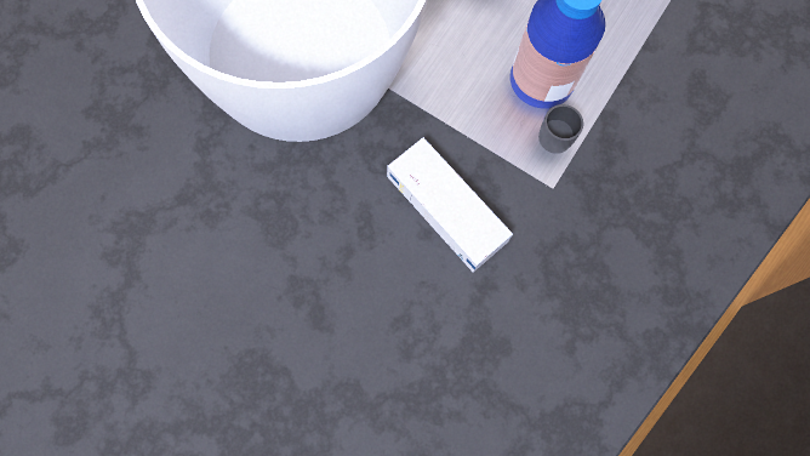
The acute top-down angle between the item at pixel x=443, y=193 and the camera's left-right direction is 49 degrees.
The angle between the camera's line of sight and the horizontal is 75 degrees.
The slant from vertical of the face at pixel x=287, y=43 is 90 degrees.
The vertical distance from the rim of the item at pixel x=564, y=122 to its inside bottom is 2.6 centimeters.
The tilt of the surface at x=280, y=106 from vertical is 6 degrees.
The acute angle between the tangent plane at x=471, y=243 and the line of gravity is 90 degrees.
